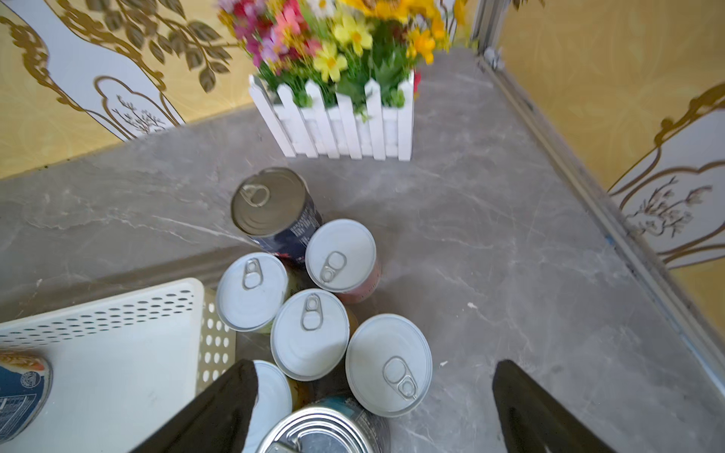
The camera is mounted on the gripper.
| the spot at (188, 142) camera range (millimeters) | 449 |
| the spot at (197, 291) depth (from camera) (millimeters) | 242 |
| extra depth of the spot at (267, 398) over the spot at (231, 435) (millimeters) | 133 |
